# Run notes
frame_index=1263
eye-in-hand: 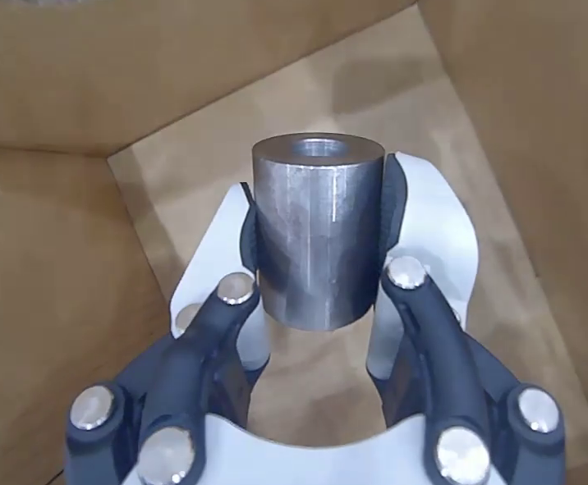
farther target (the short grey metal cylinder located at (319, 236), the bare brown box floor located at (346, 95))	The bare brown box floor
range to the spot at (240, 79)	220 mm
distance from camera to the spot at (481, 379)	77 mm
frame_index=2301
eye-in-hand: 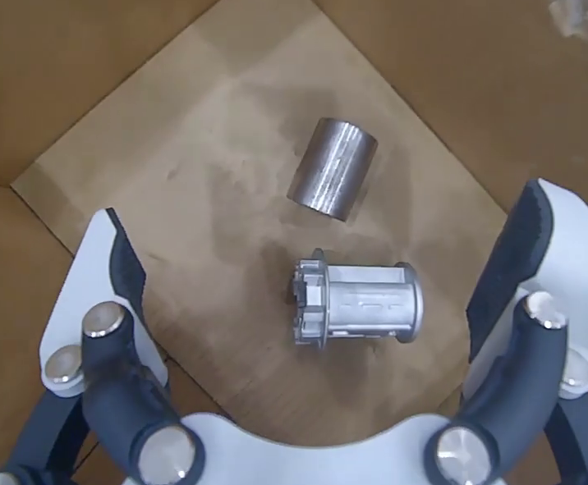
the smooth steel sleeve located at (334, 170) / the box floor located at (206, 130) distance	85 mm
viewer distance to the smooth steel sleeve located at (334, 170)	215 mm
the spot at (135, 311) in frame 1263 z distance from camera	245 mm
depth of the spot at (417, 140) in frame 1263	220 mm
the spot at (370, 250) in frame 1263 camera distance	113 mm
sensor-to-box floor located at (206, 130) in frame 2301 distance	243 mm
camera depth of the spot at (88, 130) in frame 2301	242 mm
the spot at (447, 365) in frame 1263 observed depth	72 mm
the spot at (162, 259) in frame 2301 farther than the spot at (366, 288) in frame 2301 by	44 mm
